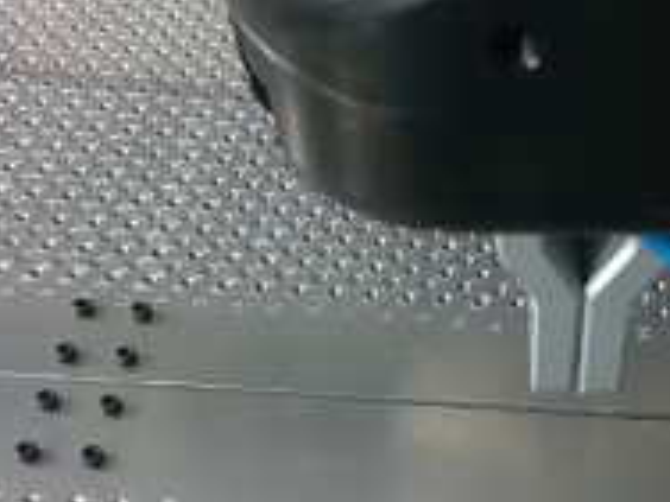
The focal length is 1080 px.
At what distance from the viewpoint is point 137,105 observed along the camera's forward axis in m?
0.715

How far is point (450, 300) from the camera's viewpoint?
58.8cm

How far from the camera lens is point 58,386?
1.842 ft

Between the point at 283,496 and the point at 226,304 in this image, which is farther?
the point at 226,304

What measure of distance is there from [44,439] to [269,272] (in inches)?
5.74

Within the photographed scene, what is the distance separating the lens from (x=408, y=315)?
583mm

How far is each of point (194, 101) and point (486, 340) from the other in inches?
10.37

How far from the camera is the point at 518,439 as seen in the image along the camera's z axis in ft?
1.715

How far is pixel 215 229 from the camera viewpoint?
635mm

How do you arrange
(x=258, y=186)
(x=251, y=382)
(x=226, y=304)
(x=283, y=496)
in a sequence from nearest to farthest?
(x=283, y=496) < (x=251, y=382) < (x=226, y=304) < (x=258, y=186)

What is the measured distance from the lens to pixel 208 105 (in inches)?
28.05

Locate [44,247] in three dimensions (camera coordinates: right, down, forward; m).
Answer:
(-0.158, -0.001, 0.630)

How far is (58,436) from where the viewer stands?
541 mm

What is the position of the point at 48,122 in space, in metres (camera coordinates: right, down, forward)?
(-0.173, -0.078, 0.704)

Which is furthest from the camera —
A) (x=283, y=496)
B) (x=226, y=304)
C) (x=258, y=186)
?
(x=258, y=186)

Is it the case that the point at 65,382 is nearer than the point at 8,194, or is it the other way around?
the point at 65,382

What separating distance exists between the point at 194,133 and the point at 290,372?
0.200 metres

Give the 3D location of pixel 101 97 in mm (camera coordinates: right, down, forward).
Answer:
(-145, -96, 721)

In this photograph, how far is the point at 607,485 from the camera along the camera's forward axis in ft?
1.648

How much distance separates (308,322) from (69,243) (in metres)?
0.145

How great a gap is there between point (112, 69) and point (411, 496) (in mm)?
375

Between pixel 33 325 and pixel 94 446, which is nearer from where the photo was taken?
pixel 94 446

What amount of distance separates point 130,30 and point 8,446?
335mm
